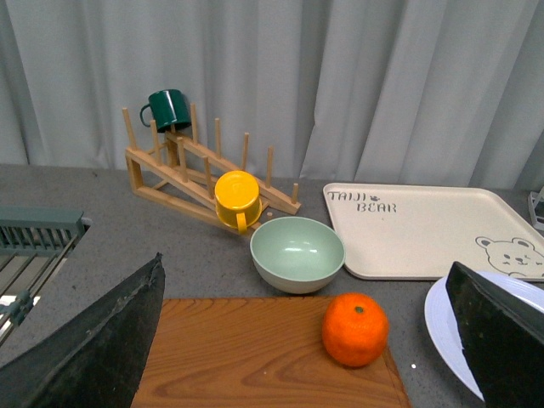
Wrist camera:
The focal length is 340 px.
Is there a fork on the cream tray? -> No.
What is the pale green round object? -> A bowl.
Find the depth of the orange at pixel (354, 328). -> 352 millimeters
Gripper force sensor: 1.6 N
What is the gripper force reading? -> 1.6 N
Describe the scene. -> A grey table holds a wooden rack with a dark green mug and a yellow mug on it, next to a pale green bowl. A round orange object sits on a brown wooden board, with a cream tray with a bear drawing and a white plate to the right. A grey curtain hangs behind, and dark gripper fingers show at the lower edges.
